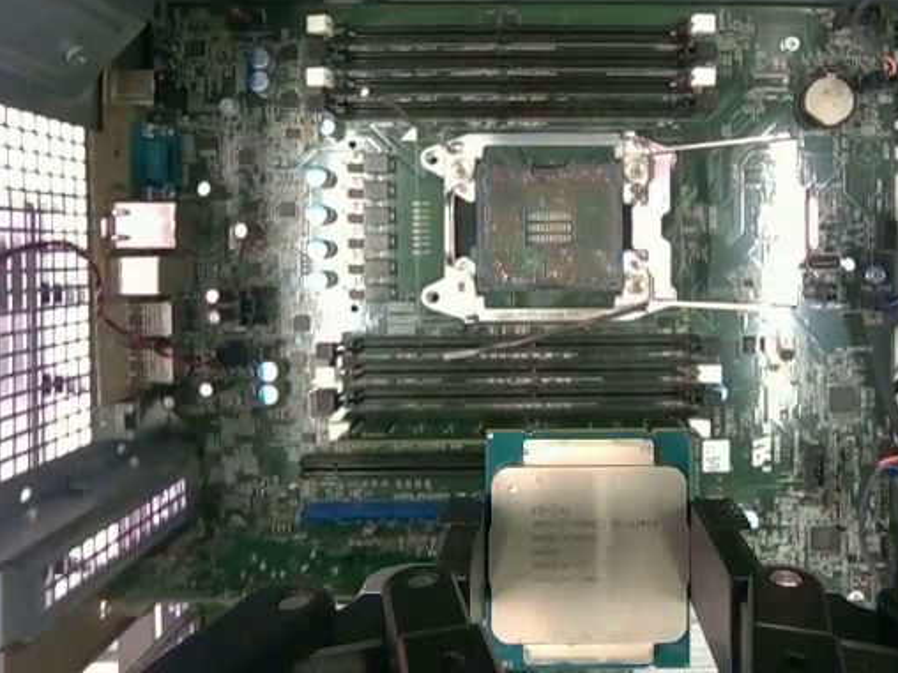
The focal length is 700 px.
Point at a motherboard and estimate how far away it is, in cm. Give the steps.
Location: (453, 223)
Edges: (129, 304), (889, 293)
Size in pixels = √((889 - 129)² + (304 - 293)²) = 760 px
Actual size ≈ 30.3 cm
Depth = focal length × actual size / size in pixels = 700 × 30.3 / 760 = 27.9 cm
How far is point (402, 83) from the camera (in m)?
0.281
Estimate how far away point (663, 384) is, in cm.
28.4
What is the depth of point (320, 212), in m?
0.276
